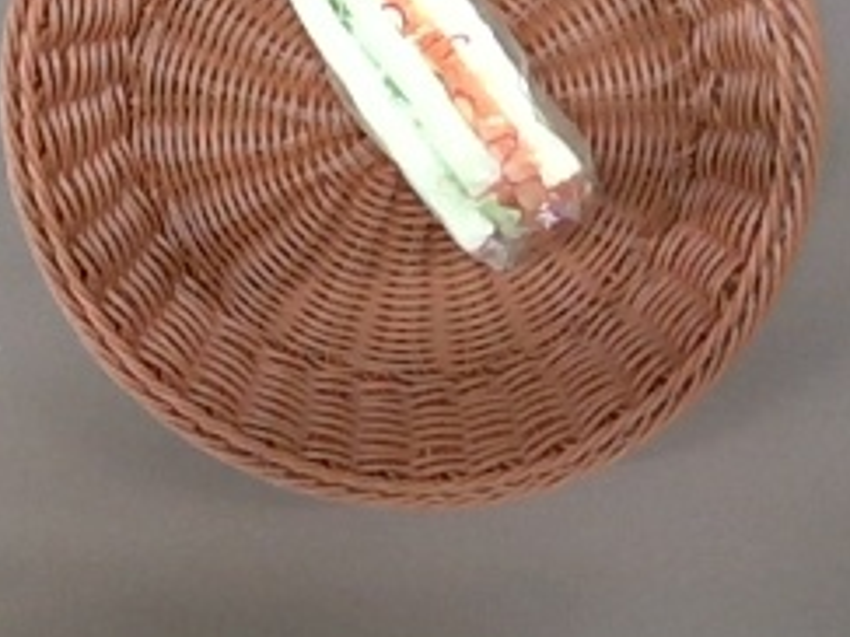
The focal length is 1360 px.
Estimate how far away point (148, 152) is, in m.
0.54
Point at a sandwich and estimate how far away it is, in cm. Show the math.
Location: (431, 75)
Opposite edges: (358, 118), (494, 20)
Size in pixels = sqrt((494 - 358)^2 + (118 - 20)^2) = 168 px
True size ≈ 5.5 cm
Distance = focal length * true size / size in pixels = 1360 * 5.5 / 168 = 44.5 cm
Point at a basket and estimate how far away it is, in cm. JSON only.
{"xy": [166, 208], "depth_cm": 54.5}
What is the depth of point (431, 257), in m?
0.55
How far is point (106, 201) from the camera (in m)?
0.53
